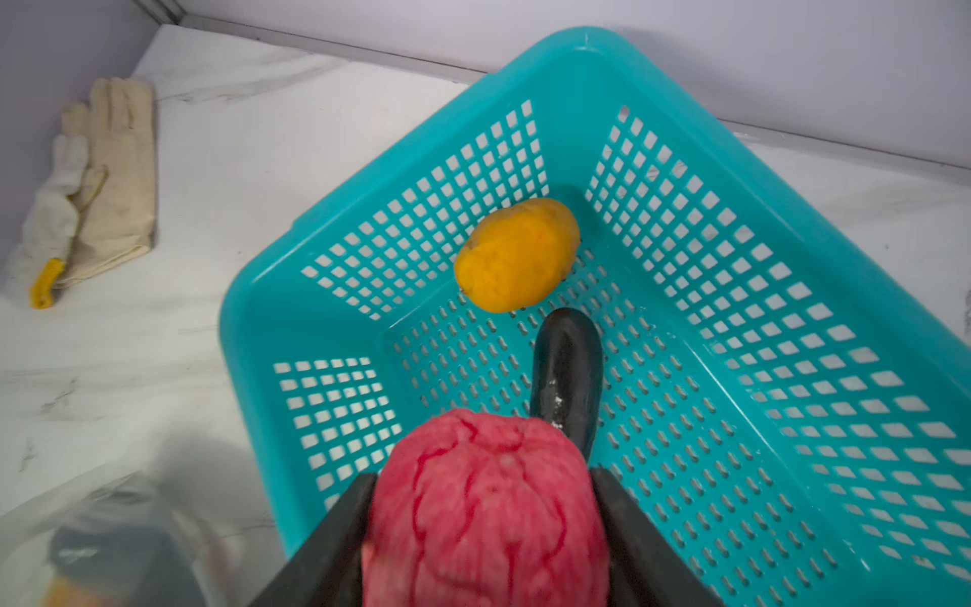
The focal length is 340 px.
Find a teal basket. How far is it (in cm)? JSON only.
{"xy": [787, 422], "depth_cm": 19.1}
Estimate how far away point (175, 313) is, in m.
0.332
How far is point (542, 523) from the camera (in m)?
0.070
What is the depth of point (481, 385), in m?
0.253
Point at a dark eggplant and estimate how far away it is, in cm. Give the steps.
Location: (568, 357)
Endpoints: (532, 379), (601, 385)
Span in the image = sqrt((601 - 532)^2 + (385 - 379)^2) = 69 px
True span: about 4.1 cm
Depth = focal length * true span / span in the image = 340 * 4.1 / 69 = 20.2 cm
